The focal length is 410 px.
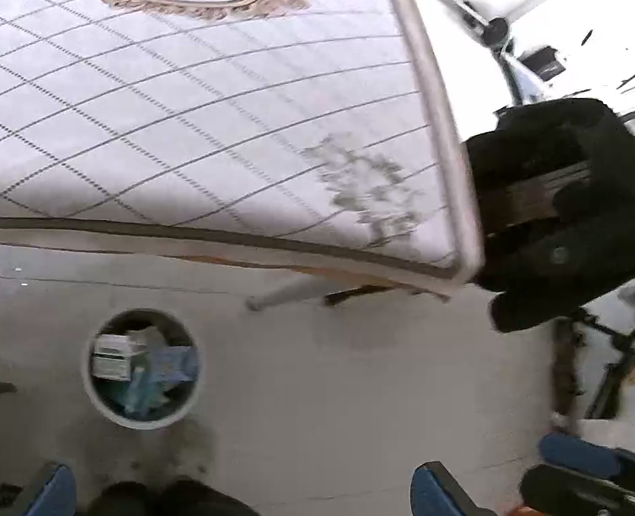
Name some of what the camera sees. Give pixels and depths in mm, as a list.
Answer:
- trash-filled bin [141, 420]: 659 mm

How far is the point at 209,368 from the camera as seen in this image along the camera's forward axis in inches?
38.47

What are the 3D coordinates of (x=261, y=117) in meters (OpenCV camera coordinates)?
(-0.047, -0.134, 0.370)

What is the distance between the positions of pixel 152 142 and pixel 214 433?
0.815 metres

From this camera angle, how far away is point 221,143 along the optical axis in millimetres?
340

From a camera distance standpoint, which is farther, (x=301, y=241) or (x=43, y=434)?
(x=43, y=434)

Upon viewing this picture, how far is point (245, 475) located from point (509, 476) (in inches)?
42.15

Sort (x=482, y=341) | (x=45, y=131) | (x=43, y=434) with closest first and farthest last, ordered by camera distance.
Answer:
(x=45, y=131)
(x=43, y=434)
(x=482, y=341)

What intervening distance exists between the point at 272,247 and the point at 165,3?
29.5cm

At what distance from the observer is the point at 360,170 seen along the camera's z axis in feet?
1.363

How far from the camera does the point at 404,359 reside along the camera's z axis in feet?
4.083

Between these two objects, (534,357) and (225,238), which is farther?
(534,357)

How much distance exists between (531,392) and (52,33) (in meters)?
1.843

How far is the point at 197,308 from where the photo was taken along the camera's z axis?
40.54 inches

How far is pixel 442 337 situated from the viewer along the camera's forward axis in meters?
1.352

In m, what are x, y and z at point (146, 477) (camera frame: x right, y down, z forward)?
(-0.397, 0.513, 0.806)

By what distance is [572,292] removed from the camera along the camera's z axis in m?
0.875

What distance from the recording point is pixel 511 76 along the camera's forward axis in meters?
2.329
